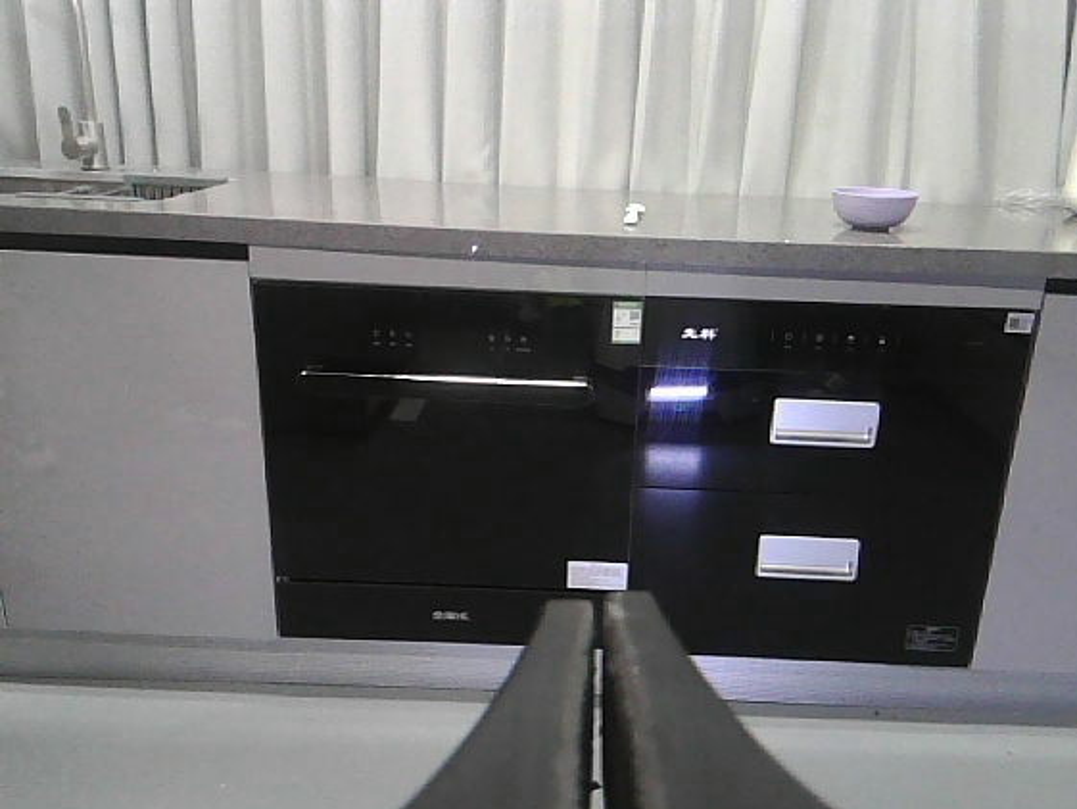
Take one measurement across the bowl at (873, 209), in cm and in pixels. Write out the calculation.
Real size ≈ 11.9 cm
Endpoints: (834, 209), (914, 209)
Apparent size = 914 - 834 = 80 px
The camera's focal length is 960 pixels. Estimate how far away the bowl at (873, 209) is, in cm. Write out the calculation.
Depth = focal length * real size / apparent size = 960 * 11.9 / 80 = 142.8 cm
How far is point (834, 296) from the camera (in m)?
1.415
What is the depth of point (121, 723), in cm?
160.7
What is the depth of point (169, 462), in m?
1.522
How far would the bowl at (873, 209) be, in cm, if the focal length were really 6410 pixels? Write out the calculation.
Depth = focal length * real size / apparent size = 6410 * 11.9 / 80 = 953.5 cm
